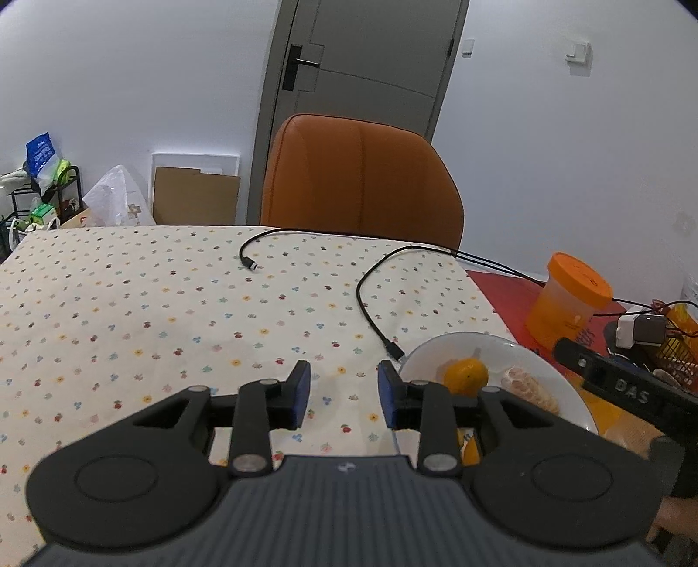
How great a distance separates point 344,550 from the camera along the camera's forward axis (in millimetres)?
38

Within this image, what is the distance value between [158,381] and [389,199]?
0.57 meters

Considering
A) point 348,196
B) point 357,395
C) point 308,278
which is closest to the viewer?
point 357,395

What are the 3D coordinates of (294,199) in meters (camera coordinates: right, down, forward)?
(-0.081, -0.144, 0.494)

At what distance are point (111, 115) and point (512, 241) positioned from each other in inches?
73.94

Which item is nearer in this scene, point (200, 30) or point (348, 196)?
point (348, 196)

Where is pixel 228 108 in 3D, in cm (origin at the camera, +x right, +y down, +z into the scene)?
(-55.2, -85.7, 127.7)

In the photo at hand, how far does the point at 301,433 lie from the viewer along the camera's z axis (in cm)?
21.6

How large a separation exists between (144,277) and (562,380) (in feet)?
1.48

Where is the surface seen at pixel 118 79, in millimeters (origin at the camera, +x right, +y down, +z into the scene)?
(-1097, -1018, 1013)

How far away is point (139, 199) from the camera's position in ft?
4.21

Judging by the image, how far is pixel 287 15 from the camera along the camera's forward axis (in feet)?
3.44

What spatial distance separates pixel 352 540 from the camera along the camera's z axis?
0.04 metres

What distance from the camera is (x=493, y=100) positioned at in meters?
1.06

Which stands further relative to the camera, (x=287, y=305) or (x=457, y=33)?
(x=457, y=33)

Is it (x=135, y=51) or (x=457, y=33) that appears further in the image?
(x=457, y=33)

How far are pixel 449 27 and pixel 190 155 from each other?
1451mm

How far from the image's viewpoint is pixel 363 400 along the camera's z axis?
0.832ft

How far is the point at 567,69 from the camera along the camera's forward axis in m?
0.67

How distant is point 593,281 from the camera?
32.0 cm

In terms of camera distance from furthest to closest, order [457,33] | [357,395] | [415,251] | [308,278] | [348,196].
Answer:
1. [457,33]
2. [348,196]
3. [415,251]
4. [308,278]
5. [357,395]

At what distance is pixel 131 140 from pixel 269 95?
0.73 m

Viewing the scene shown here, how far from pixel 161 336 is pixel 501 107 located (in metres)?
1.33
